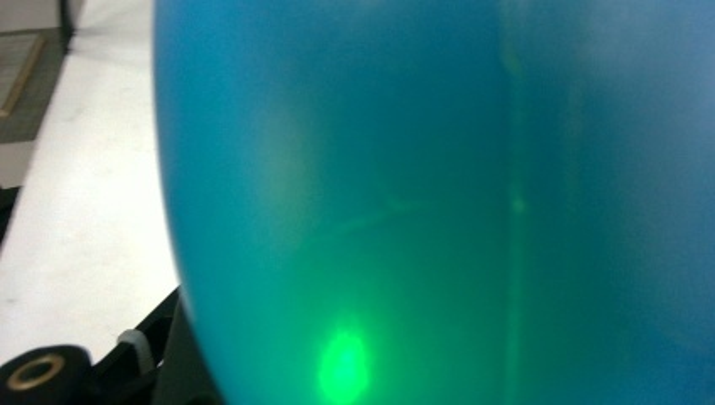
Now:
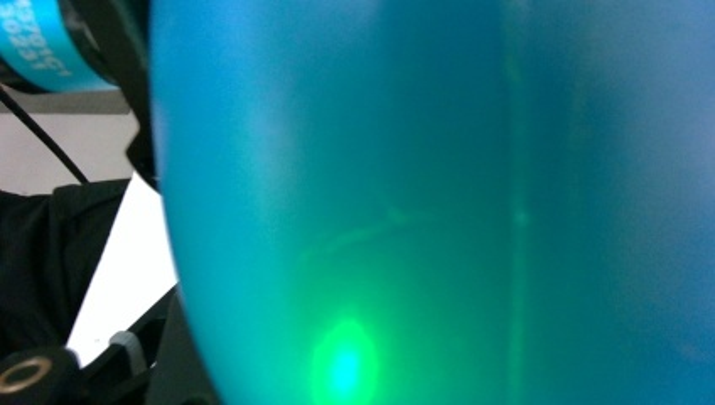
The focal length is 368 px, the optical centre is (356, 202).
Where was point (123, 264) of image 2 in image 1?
[31, 233]
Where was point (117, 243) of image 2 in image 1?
[22, 218]
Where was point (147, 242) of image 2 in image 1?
[53, 213]
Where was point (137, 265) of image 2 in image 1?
[45, 233]
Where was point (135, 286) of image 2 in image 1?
[45, 248]
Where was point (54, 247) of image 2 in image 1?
out of view
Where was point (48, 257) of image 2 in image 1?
out of view
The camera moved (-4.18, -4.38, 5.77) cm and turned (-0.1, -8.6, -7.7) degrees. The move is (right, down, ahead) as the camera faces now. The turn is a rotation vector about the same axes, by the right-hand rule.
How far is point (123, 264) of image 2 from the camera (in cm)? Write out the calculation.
Match in image 1: (31, 233)
Lens distortion: small
Corrected for the turn = (31, 233) rotated by (0.1, 8.6, 7.7) degrees = (117, 193)
Disparity in y = 193 - 264 = -71 px
Pixels from centre = 193 - 202 = -9 px
Depth = (focal length × move down - pixels from centre × move ahead) / disparity = (368 × (-4.38) - (-9) × 5.77) / (-71) = (-1611.84 - (-51.93)) / (-71) = -1559.91 / (-71) = 22.0 cm
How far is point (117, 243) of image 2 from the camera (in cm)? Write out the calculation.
Match in image 1: (22, 218)
Lens distortion: small
Corrected for the turn = (22, 218) rotated by (0.1, 8.6, 7.7) degrees = (112, 179)
Disparity in y = 179 - 243 = -64 px
Pixels from centre = 179 - 202 = -23 px
Depth = (focal length × move down - pixels from centre × move ahead) / disparity = (368 × (-4.38) - (-23) × 5.77) / (-64) = (-1611.84 - (-132.71)) / (-64) = -1479.13 / (-64) = 23.1 cm
